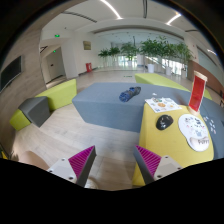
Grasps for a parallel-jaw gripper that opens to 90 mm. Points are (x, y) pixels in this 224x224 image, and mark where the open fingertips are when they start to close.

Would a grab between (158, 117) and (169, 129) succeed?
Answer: Yes

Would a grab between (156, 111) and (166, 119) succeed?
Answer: No

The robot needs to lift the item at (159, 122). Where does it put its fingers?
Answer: [[157, 117], [170, 129]]

